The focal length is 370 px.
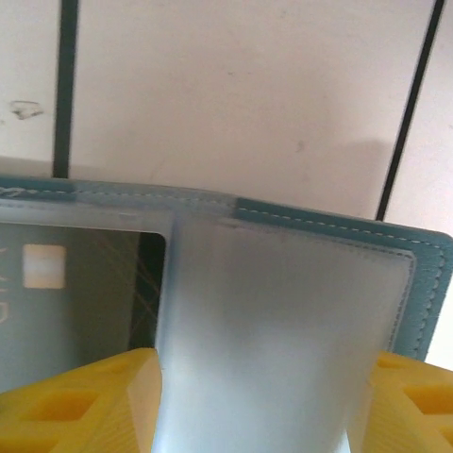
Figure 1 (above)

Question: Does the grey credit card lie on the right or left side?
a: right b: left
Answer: b

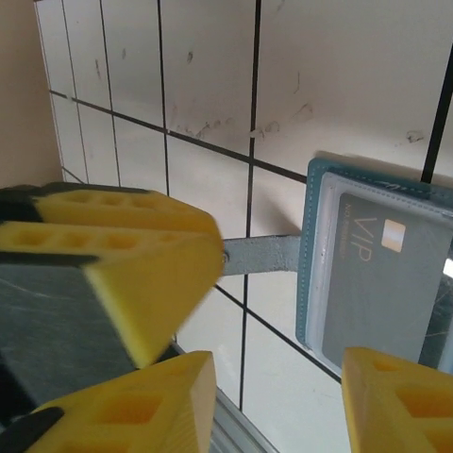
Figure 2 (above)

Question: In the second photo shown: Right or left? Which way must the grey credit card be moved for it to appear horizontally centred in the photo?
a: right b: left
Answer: b

